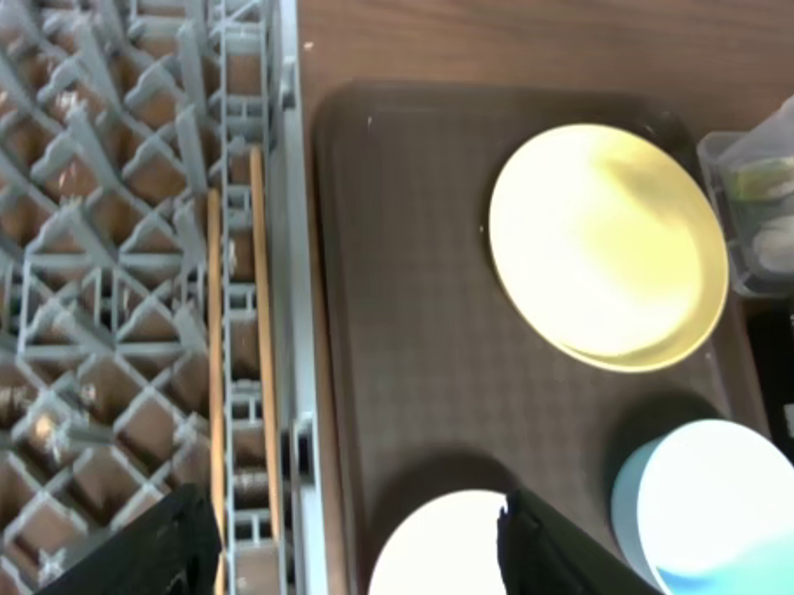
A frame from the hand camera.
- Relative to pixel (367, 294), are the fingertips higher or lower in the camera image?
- The fingertips are lower in the camera image.
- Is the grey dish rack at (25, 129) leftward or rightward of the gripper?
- From what I can see, left.
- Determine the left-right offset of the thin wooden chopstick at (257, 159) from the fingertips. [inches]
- Maybe 2.6 in left.
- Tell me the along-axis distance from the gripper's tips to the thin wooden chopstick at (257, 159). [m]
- It's 0.308 m.
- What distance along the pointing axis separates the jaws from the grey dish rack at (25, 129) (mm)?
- Approximately 300 mm.
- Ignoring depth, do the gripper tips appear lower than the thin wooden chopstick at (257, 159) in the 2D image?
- Yes.
